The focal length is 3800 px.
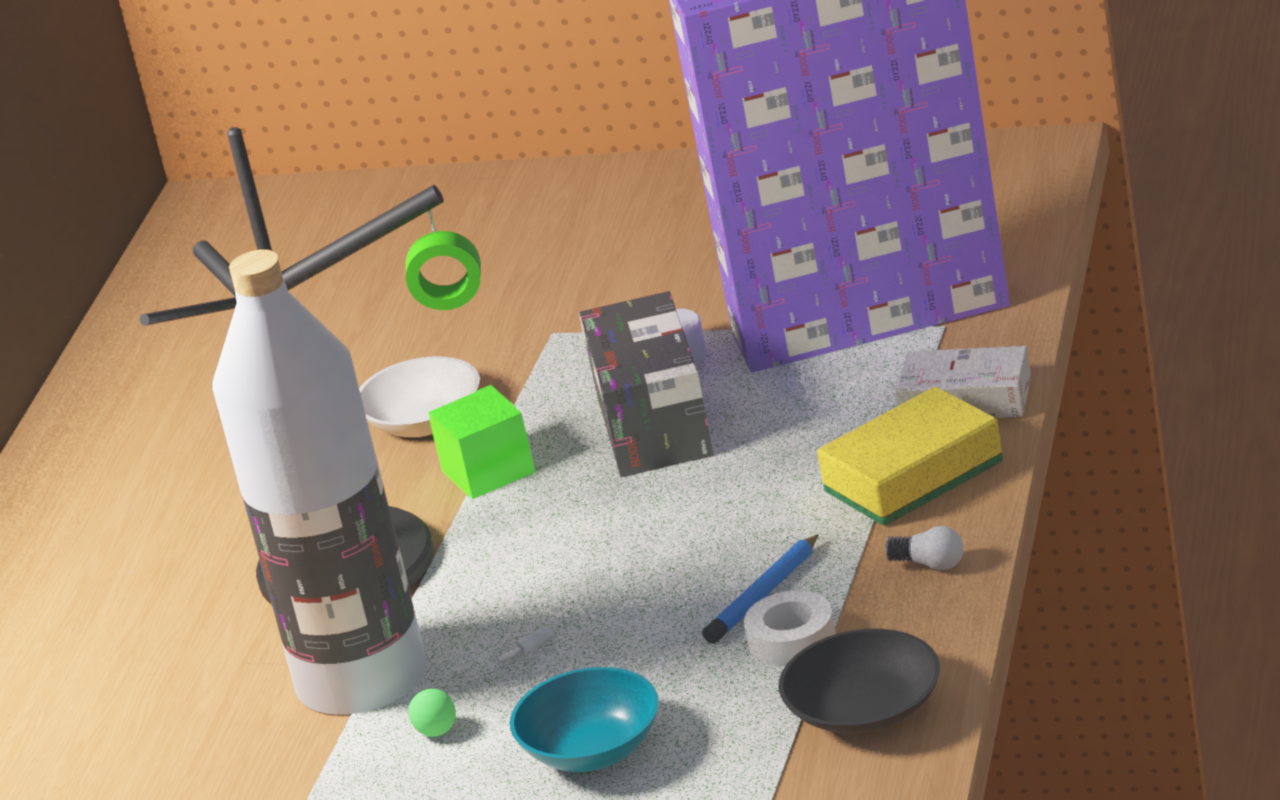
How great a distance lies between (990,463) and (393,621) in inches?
16.75

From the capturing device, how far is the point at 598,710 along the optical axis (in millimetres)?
2386

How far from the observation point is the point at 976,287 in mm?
2725

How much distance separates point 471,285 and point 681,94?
59.7 cm

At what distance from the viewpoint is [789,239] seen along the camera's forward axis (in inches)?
105.36

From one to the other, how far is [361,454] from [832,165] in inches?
18.21

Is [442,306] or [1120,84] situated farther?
[1120,84]

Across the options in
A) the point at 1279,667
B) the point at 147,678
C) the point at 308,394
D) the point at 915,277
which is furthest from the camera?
the point at 1279,667

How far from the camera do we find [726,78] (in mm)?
2606

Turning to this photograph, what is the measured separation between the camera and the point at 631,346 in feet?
8.674

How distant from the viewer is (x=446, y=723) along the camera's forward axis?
2392 millimetres

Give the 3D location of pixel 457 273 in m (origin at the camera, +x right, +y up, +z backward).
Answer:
(-0.141, 0.098, -2.932)

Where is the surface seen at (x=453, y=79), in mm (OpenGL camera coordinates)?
(-150, 257, -3053)

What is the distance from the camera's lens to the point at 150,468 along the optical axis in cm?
276.0

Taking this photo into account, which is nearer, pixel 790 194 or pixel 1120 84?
pixel 790 194

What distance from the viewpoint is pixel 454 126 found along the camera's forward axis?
3.077m

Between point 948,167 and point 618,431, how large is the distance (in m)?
0.303
